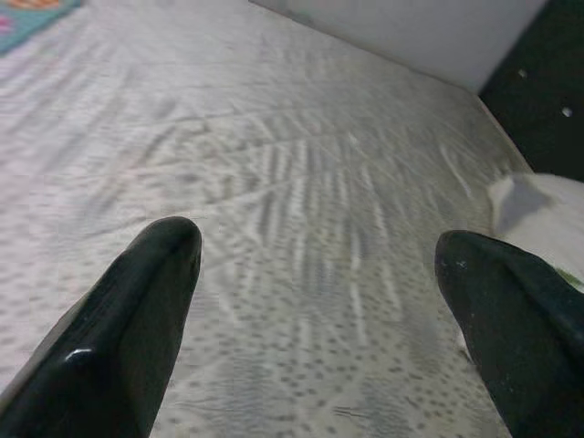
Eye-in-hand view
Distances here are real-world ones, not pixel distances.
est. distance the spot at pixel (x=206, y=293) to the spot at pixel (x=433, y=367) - 0.307 m
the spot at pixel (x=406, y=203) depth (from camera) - 0.736 m
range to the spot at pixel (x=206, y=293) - 0.432 m
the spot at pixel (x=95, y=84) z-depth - 0.623 m
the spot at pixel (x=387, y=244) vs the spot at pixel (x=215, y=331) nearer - the spot at pixel (x=215, y=331)
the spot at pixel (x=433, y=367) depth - 0.483 m
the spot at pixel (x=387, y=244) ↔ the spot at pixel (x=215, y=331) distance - 0.334 m
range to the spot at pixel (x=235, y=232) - 0.512 m
